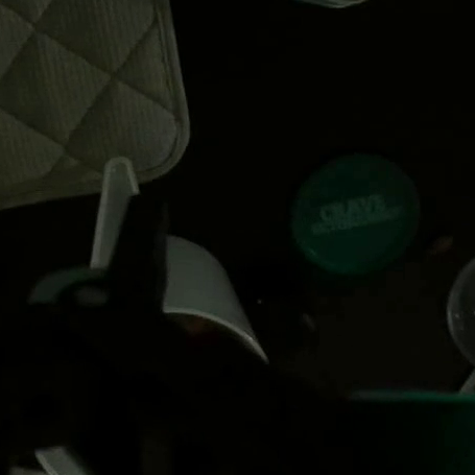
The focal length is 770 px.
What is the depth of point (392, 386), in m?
0.563
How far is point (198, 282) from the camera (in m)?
0.440
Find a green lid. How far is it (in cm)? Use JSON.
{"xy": [356, 207], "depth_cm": 51.0}
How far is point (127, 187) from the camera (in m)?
0.439
